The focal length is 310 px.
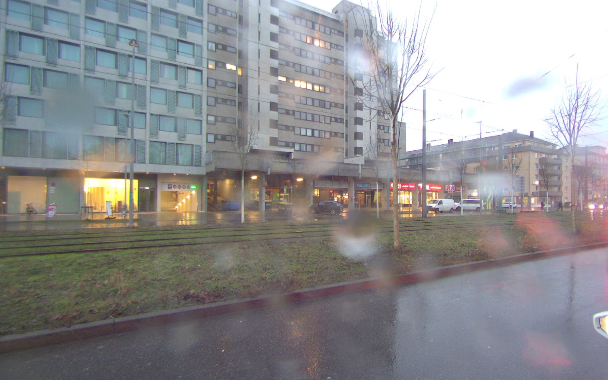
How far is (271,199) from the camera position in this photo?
4692 centimetres

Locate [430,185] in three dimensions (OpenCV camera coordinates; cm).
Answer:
(2280, -127, 5706)

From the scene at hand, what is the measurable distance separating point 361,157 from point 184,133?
1253 inches

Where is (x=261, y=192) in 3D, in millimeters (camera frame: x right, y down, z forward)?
(-5852, -42, 40222)

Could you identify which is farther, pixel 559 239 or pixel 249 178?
pixel 249 178

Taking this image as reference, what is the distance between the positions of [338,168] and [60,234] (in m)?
36.9

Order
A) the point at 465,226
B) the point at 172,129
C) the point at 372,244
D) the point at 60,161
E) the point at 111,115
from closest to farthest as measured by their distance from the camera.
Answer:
the point at 372,244 < the point at 465,226 < the point at 60,161 < the point at 111,115 < the point at 172,129

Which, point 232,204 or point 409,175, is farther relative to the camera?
point 409,175

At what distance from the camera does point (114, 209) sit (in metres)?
33.4

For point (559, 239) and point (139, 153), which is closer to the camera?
point (559, 239)

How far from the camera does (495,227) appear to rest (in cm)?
1382

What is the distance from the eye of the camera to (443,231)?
12175 mm

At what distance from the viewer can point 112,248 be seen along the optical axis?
739 cm

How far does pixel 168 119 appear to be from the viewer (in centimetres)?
3591

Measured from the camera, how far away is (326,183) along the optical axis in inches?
1795

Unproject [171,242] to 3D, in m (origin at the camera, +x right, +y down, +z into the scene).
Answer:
(-3.66, 1.31, 8.46)

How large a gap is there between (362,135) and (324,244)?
54391 mm

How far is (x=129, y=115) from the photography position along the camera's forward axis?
14.7 m

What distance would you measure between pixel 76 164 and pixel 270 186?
77.5 feet

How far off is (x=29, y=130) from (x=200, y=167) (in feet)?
50.0

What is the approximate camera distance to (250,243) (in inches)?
332

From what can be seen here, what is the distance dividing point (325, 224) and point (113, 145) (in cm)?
2764

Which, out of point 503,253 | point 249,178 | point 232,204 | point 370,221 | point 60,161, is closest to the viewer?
point 503,253
